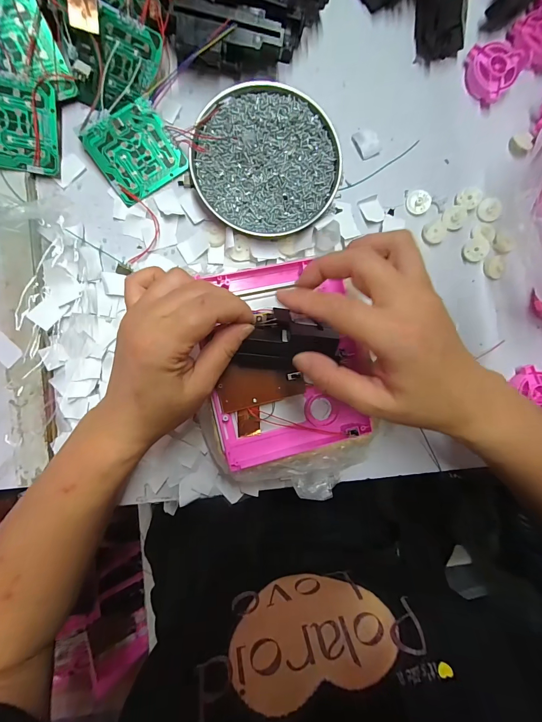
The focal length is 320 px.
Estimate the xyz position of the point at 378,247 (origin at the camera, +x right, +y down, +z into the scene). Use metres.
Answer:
(0.067, -0.070, 0.200)

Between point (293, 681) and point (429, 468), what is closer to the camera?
point (293, 681)

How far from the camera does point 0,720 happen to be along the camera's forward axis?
195mm

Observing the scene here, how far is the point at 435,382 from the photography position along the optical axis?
0.185 meters

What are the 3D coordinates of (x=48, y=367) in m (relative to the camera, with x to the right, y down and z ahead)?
(-0.202, 0.006, 0.292)

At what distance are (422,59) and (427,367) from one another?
0.350 meters

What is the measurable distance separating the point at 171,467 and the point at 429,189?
0.384 meters

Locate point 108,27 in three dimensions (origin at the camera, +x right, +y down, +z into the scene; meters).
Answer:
(-0.137, -0.281, 0.271)

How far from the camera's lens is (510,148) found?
33.7 centimetres

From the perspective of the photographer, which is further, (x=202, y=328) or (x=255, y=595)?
(x=255, y=595)

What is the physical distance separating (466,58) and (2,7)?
0.417 m

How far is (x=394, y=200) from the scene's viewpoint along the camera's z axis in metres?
0.330

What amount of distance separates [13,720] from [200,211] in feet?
1.284

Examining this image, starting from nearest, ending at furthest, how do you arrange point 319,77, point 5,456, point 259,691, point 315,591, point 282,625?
point 259,691 < point 282,625 < point 315,591 < point 5,456 < point 319,77

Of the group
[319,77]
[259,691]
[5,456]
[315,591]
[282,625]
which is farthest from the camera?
[319,77]

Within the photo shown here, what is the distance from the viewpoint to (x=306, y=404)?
297mm

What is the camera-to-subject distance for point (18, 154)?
11.11 inches

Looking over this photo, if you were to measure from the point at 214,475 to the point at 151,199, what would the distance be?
0.894ft

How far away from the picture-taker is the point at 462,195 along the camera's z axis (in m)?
0.333

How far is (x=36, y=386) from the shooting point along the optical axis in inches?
11.40

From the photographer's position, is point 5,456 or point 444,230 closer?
point 5,456

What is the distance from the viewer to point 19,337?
11.20 inches

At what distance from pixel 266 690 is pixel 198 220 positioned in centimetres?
34.9
